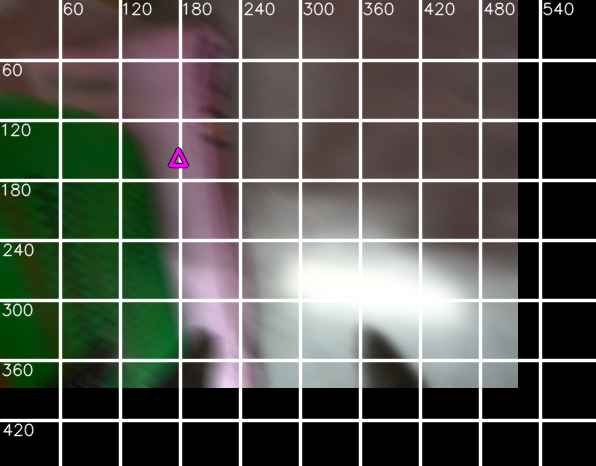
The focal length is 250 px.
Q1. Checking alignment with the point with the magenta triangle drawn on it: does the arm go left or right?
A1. Left.

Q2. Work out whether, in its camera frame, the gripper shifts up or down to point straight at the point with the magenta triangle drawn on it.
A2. Up.

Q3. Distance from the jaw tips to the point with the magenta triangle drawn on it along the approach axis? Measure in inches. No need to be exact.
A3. 3 inches.

